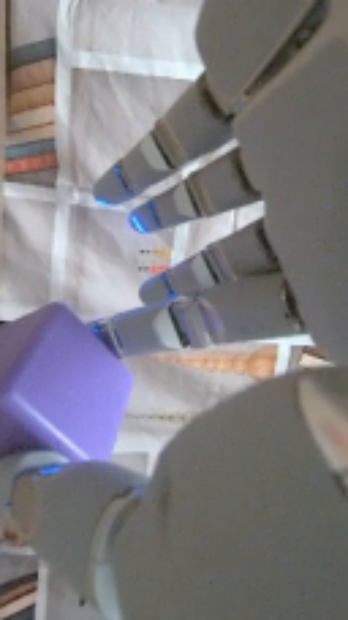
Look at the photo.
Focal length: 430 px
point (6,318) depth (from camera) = 60.1 cm
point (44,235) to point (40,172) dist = 8.3 cm
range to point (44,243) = 56.3 cm
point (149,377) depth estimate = 65.1 cm
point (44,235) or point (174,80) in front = Point (174,80)
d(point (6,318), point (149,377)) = 20.7 cm
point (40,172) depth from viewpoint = 52.3 cm
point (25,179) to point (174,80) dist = 21.2 cm
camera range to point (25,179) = 52.9 cm
